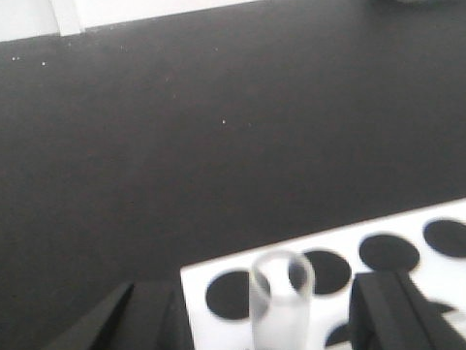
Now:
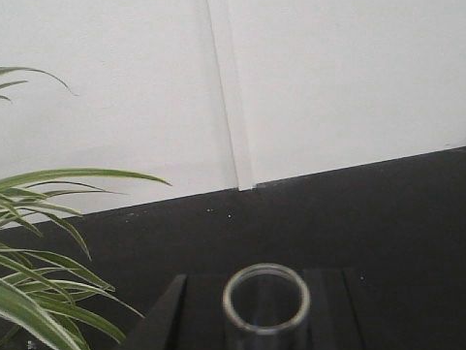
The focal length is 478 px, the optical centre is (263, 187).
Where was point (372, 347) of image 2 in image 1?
on the gripper
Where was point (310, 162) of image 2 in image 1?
out of view
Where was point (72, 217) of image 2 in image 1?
out of view
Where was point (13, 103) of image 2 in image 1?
out of view
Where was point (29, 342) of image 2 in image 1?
out of view
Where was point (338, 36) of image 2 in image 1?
out of view
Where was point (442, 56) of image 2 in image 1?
out of view
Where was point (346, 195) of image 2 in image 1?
[205, 37]
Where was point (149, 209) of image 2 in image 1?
out of view
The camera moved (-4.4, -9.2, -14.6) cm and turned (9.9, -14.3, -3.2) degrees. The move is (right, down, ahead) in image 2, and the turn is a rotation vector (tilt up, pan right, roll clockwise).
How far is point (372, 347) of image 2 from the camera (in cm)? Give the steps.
Match in image 1: it moves with the camera, so can't triangulate
Depth ≈ 8.6 cm
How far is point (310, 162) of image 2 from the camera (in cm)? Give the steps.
Match in image 1: out of view, so can't triangulate
Depth ≈ 82.7 cm
